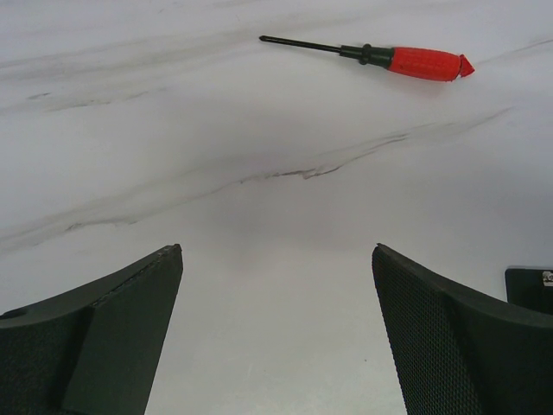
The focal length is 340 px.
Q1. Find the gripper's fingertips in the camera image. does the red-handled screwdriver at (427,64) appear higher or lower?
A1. Higher.

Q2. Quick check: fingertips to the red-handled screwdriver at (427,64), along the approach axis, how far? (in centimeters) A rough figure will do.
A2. 18 centimeters.

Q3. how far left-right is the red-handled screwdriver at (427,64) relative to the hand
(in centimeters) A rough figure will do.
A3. 13 centimeters right.

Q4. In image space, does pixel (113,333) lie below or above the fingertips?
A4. Below.

